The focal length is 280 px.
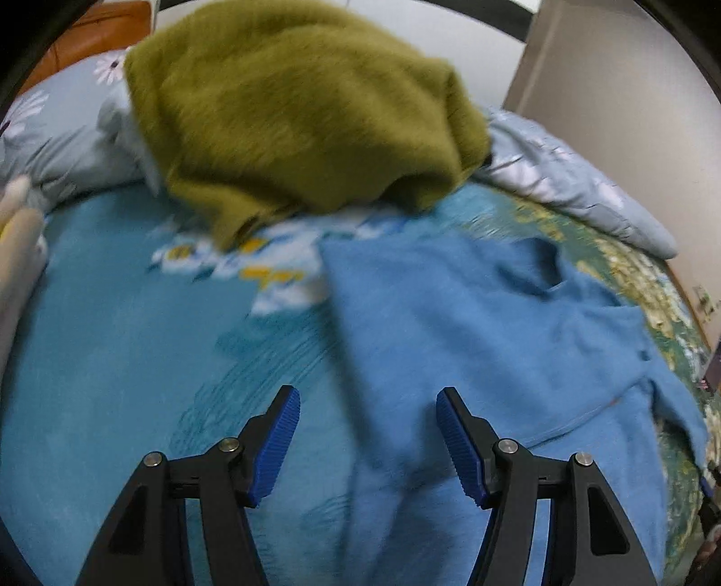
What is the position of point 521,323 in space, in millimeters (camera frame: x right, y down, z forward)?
(113, 5, 176)

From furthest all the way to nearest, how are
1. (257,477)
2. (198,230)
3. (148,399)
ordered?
(198,230)
(148,399)
(257,477)

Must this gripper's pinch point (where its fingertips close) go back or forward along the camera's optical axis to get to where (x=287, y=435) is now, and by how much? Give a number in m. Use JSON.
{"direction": "back", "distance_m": 0.028}

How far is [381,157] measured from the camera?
0.189 metres

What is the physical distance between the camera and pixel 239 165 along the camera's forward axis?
172 mm

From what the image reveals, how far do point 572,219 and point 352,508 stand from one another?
504mm

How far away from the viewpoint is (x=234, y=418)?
0.126 metres

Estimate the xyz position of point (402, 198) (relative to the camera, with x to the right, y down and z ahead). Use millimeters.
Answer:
(37, -113, 247)

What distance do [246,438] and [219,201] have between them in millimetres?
177

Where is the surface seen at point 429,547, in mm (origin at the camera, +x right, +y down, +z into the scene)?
(30, 106, 92)

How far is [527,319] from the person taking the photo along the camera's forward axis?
179 millimetres

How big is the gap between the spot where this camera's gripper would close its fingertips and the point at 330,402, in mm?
23

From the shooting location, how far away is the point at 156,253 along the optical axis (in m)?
0.181

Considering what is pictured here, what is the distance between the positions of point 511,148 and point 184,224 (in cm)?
46.9

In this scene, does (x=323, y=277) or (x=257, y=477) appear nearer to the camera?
(x=257, y=477)

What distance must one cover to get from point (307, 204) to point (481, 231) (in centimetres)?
17.4

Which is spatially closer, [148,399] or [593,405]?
[148,399]

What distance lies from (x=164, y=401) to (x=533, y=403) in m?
0.214

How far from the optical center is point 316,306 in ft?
0.576

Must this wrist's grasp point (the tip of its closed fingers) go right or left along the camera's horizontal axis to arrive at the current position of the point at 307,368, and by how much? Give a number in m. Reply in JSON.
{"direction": "left", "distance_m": 0.032}

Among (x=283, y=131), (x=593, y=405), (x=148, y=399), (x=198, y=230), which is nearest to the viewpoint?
(x=148, y=399)

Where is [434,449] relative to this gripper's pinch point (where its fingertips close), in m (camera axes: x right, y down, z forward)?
(0.034, 0.030, -0.010)

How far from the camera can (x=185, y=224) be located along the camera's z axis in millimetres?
204

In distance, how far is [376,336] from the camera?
5.80 inches

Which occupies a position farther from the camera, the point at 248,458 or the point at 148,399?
the point at 148,399

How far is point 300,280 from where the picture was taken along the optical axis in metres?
0.186

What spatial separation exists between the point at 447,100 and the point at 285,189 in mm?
218
